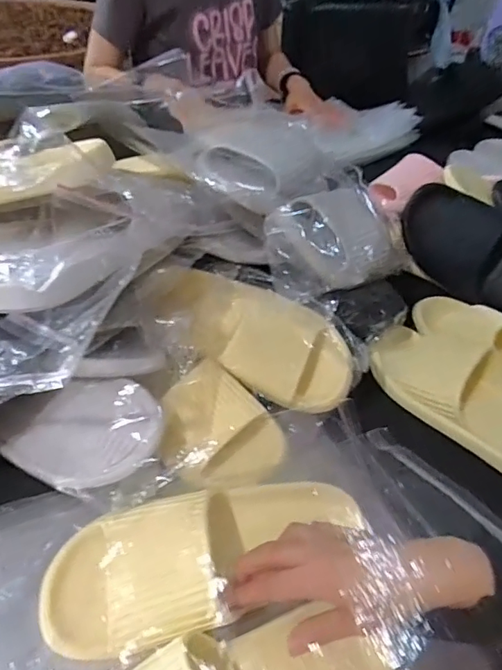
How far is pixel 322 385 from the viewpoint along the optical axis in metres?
0.534

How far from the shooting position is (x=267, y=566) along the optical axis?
0.400 m

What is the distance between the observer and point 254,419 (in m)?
0.494

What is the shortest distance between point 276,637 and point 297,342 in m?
0.254

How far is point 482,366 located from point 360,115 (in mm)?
799

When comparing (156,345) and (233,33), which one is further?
(233,33)

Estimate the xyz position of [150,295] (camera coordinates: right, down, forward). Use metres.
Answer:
(-0.096, -0.038, 0.490)

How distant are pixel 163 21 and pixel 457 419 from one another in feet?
3.666

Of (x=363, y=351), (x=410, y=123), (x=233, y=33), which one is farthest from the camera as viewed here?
(x=233, y=33)

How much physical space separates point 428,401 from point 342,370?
12.0cm

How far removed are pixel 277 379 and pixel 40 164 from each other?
0.289m

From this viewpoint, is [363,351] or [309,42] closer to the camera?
[363,351]

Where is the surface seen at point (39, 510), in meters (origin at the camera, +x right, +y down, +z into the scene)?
(-0.179, 0.148, 0.433)

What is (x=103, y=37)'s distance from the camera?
1202 mm

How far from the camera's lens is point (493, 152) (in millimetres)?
1182

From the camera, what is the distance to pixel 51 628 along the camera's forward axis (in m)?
0.371

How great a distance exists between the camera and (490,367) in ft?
1.956

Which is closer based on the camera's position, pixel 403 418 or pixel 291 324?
pixel 291 324

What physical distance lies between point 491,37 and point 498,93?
1.021 metres

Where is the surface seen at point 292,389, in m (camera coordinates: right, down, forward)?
(0.041, 0.054, 0.511)

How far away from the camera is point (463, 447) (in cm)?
55.6

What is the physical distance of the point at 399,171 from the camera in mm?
861

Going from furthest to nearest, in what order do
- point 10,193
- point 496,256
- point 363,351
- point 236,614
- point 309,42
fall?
point 309,42 → point 496,256 → point 363,351 → point 10,193 → point 236,614
